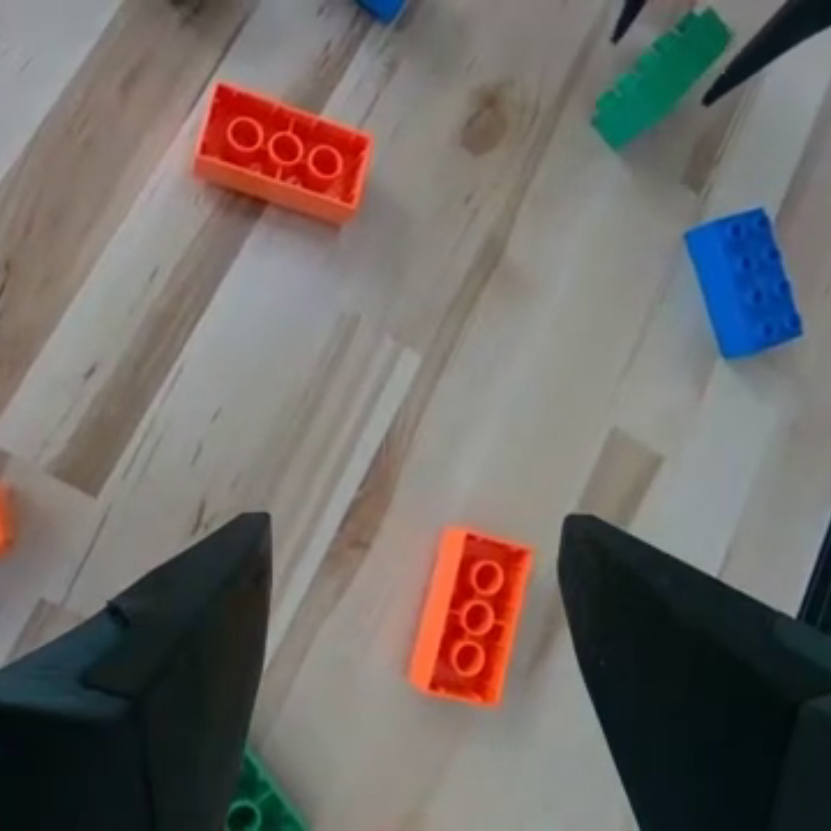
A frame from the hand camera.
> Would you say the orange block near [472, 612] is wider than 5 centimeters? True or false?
false
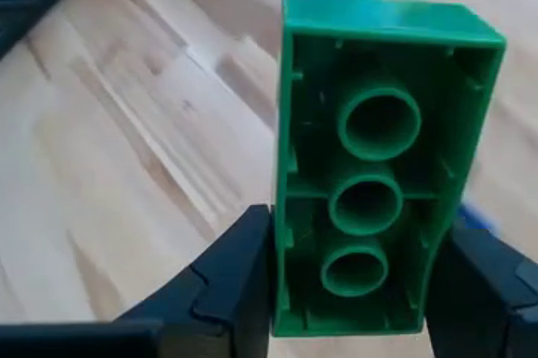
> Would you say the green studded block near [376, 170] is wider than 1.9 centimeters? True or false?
true
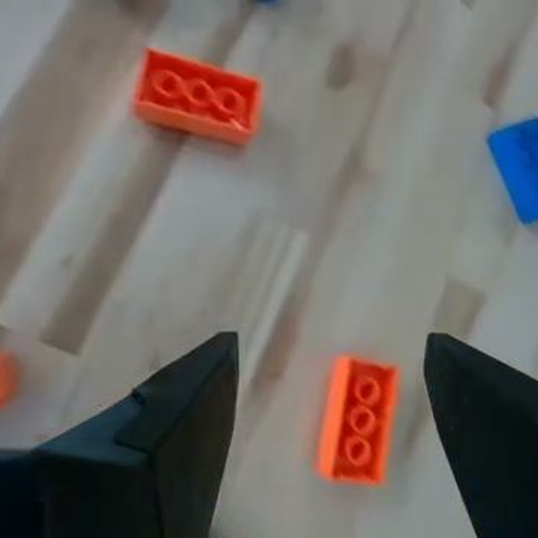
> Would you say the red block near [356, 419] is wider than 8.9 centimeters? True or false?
false
